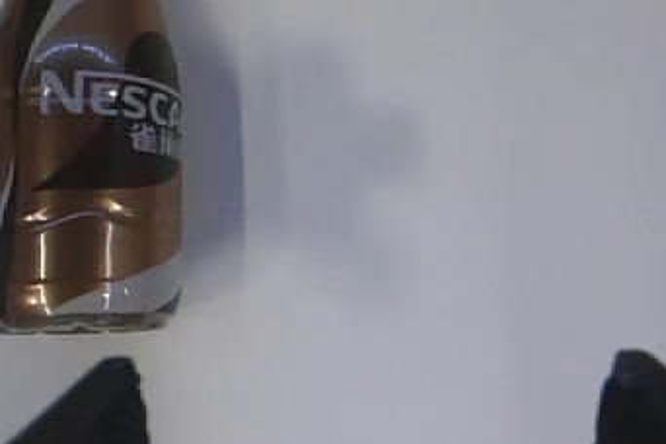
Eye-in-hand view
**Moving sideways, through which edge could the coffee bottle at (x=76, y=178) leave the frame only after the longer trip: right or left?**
right

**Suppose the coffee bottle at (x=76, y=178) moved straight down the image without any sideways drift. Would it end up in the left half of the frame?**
yes

